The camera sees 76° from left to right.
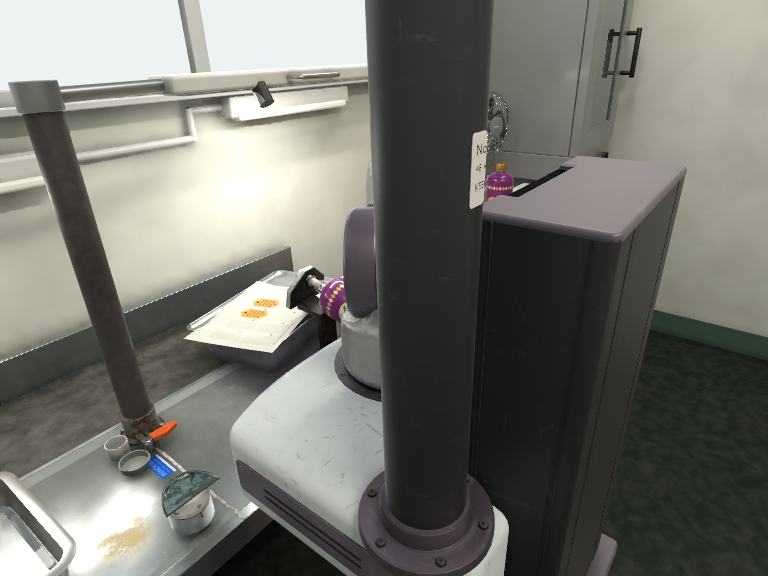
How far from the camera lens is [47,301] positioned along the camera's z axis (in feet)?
3.413

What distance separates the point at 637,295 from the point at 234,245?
122.2 cm

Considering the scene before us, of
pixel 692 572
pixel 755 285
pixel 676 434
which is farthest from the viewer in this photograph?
pixel 755 285

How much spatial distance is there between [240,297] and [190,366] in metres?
0.206

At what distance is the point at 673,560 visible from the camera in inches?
57.76

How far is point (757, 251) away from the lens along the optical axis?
2.240 m

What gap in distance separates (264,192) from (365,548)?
4.085 ft

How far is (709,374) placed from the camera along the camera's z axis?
2283mm

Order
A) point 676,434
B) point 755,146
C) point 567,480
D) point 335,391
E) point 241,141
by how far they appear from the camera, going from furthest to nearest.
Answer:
point 755,146 > point 676,434 > point 241,141 > point 335,391 > point 567,480

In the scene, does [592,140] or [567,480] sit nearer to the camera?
[567,480]

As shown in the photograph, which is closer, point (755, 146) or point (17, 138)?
point (17, 138)

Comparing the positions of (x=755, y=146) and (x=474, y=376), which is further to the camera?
(x=755, y=146)

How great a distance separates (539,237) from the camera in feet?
0.857

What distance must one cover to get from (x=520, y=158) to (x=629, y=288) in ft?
6.705

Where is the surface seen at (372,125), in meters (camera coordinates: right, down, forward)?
(-0.005, -0.070, 0.210)

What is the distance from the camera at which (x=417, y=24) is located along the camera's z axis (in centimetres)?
17.9

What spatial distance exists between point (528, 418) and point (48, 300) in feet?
3.576

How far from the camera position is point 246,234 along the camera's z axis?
1.408 meters

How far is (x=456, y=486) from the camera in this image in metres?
0.286

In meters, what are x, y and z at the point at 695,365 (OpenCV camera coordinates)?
(1.497, 0.372, 2.351)

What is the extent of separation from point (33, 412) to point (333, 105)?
3.558 feet

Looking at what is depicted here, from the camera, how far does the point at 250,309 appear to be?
116.4 cm

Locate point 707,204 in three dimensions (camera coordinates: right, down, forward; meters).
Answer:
(1.518, -0.392, 2.295)
